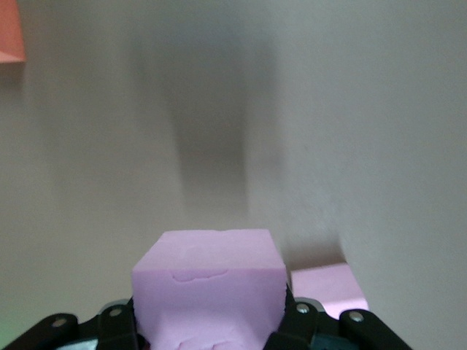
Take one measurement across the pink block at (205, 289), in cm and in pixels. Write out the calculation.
Actual size ≈ 5.9 cm
Edge pixels: (133, 289), (285, 289)
Size in pixels = 285 - 133 = 152 px
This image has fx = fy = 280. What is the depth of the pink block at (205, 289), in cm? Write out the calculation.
Distance from the camera = focal length · actual size / size in pixels = 280 · 5.9 / 152 = 10.9 cm
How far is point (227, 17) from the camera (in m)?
0.27
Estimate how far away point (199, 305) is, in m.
0.11
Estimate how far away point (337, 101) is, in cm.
26.6
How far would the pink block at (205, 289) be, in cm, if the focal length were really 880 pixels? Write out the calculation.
Distance from the camera = focal length · actual size / size in pixels = 880 · 5.9 / 152 = 34.2 cm
